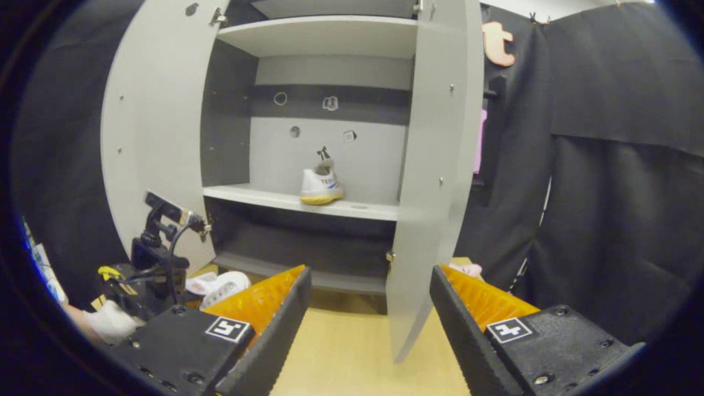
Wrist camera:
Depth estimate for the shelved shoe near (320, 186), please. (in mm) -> 417
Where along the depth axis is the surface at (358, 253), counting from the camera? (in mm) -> 599
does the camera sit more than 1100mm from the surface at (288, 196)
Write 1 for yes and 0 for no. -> 0
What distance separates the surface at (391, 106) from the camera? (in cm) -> 56.2
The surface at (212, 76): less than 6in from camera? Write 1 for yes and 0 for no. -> 0
